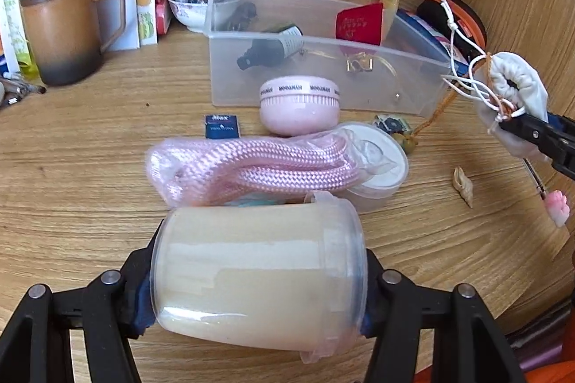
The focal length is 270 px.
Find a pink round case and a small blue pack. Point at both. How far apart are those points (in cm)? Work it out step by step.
Pink round case: at (298, 104), depth ≈ 17.4 cm
Small blue pack: at (222, 126), depth ≈ 21.4 cm
Difference in the image plane ≈ 5.5 cm
Depth difference = 21.4 - 17.4 = 4.0 cm
Straight-line distance = √(difference in the image plane² + depth difference²) = √(5.5² + 4.0²) = 6.8 cm
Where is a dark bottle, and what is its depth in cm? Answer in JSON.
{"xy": [270, 47], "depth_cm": 19.4}
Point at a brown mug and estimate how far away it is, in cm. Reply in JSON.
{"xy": [65, 29], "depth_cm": 20.4}
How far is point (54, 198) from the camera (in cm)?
15.7
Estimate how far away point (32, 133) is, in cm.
19.5
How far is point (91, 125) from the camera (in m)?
0.21
